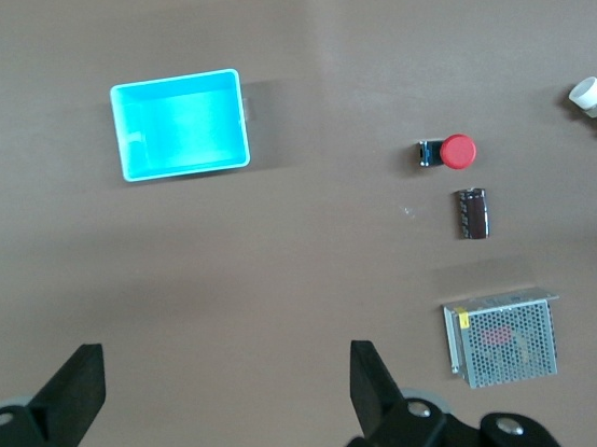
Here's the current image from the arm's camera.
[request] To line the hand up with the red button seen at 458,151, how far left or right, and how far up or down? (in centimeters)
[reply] right by 23.1 cm, up by 8.3 cm
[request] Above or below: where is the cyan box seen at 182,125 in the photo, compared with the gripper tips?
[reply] above
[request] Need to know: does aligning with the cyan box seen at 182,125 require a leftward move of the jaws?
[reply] yes
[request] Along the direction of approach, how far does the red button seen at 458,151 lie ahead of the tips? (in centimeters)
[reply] 29.8 cm
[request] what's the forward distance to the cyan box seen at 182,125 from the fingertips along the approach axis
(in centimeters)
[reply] 38.1 cm
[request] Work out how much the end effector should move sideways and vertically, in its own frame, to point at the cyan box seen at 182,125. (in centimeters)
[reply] left by 8.3 cm, up by 11.7 cm
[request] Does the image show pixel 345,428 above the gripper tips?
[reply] no
